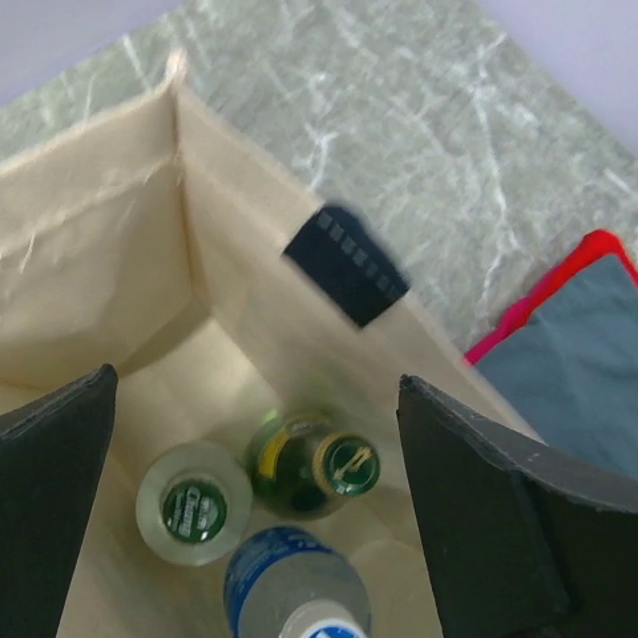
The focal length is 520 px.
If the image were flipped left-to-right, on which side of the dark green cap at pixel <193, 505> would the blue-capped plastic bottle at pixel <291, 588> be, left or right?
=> left
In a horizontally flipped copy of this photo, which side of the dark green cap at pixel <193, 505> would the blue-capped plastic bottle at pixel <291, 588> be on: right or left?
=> left
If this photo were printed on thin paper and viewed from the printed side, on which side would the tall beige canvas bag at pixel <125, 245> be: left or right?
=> left
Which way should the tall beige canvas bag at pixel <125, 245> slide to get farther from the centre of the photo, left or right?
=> left
